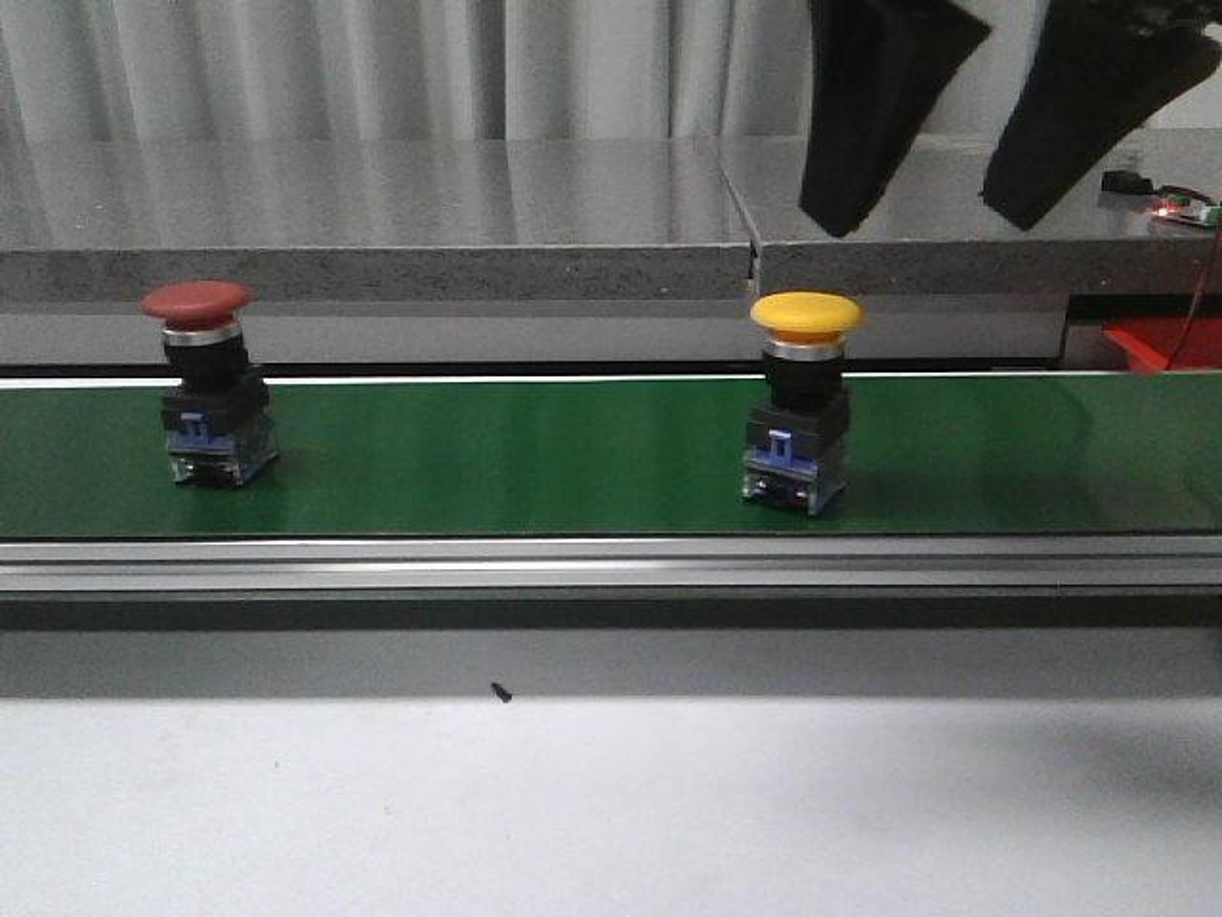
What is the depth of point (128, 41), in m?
1.24
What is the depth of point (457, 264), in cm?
64.8
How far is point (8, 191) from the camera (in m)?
1.34
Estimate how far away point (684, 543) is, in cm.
34.1
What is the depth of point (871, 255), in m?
0.63
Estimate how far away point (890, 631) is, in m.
0.40
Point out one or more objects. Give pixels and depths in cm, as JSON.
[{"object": "small green circuit board", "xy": [1171, 199], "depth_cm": 66.1}, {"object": "red tray", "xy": [1142, 337], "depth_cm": 66.2}]
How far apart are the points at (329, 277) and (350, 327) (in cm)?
4.3
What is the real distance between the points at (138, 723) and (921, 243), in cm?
53.7
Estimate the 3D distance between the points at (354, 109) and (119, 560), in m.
1.08
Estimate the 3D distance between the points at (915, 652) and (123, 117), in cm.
137.4
